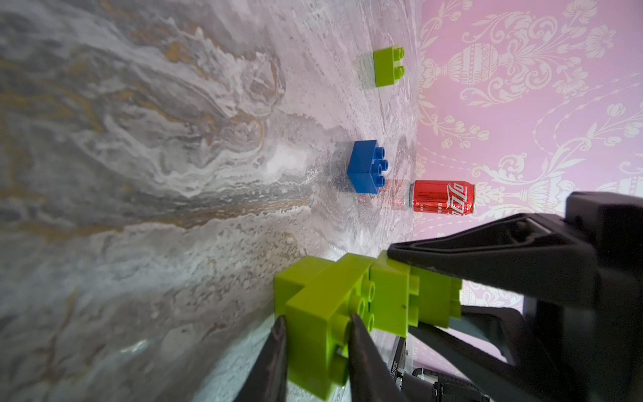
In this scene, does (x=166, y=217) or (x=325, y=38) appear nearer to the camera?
(x=166, y=217)

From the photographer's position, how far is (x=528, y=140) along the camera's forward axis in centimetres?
49.7

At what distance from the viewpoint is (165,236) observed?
6.8 cm

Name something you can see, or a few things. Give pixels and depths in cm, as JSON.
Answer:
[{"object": "long green brick", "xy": [323, 295], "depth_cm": 9.4}]

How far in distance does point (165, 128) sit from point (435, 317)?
5.66 inches

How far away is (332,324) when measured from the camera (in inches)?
3.25

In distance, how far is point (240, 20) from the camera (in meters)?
0.09

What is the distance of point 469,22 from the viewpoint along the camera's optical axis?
1.674ft

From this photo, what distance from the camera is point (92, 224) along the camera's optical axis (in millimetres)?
54

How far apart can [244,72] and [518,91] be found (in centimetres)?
63.7

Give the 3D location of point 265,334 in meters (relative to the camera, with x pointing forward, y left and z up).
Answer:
(0.110, 0.026, -0.063)

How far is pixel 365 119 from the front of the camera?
0.720 feet

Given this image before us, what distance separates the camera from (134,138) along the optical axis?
60mm

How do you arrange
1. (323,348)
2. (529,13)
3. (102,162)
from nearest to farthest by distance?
(102,162) → (323,348) → (529,13)

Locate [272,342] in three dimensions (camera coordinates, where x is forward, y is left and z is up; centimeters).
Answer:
(7.7, 1.6, -4.6)

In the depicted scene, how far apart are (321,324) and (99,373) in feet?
0.20

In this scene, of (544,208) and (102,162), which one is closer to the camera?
(102,162)

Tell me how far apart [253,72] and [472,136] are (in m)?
0.61
